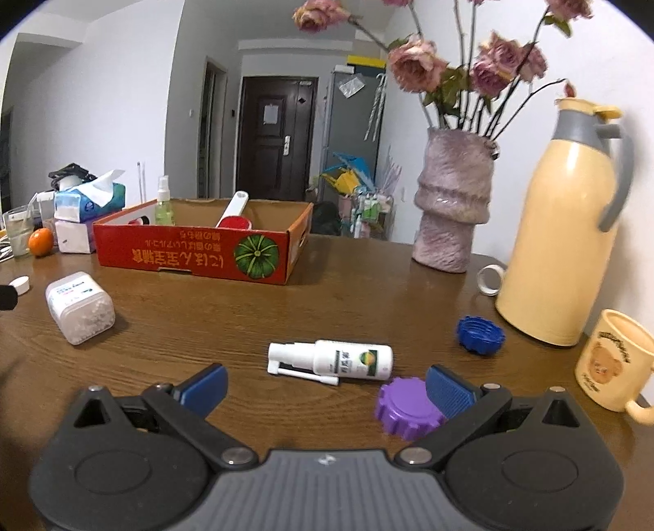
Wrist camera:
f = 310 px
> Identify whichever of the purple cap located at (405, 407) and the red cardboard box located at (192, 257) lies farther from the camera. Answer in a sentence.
Comparing the purple cap located at (405, 407) with the red cardboard box located at (192, 257), the object at greater depth is the red cardboard box.
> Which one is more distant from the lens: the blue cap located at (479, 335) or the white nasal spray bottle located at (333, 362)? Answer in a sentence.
Of the two, the blue cap located at (479, 335) and the white nasal spray bottle located at (333, 362), the farther is the blue cap.
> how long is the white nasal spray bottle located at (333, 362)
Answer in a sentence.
The longest side of the white nasal spray bottle located at (333, 362) is approximately 4 in.
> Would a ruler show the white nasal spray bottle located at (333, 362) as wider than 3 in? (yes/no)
No.
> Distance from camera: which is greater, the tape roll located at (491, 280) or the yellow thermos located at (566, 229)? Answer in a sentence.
Of the tape roll located at (491, 280) and the yellow thermos located at (566, 229), the camera is farther from the tape roll.
